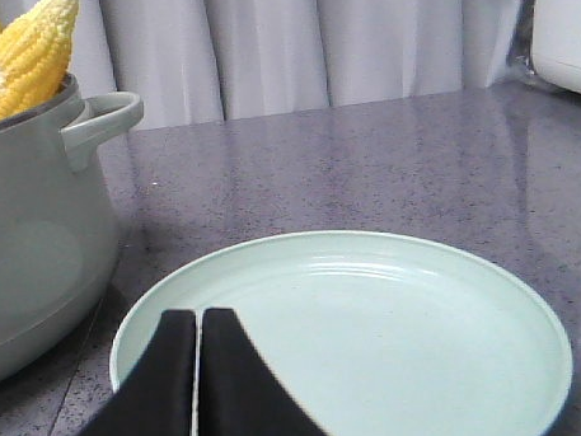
| the pale green plate side relative to gripper (left/right) | Right |
| axial distance tip to the pale green plate | 0.141m |
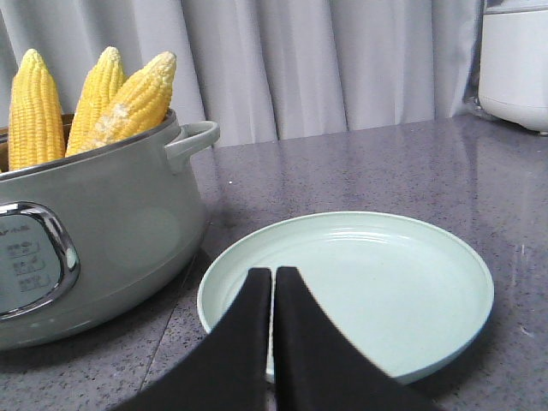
| the corn near (x=105, y=79) side relative to gripper (left/right) | Left |
| axial distance tip to the corn near (x=105, y=79) | 0.340m |
